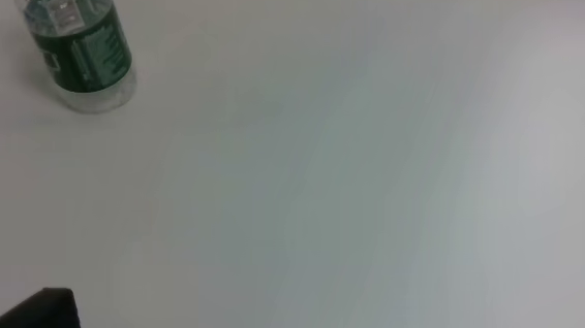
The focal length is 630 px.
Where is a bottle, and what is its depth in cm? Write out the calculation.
Location: (78, 34)
Edges: (30, 32), (112, 1)
Apparent size = sqrt((112 - 30)**2 + (32 - 1)**2) = 88 px
Real size ~ 5.1 cm
Distance from the camera = focal length * real size / apparent size = 630 * 5.1 / 88 = 36.5 cm
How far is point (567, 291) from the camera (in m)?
0.387
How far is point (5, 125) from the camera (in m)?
0.435
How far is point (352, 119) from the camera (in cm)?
46.4
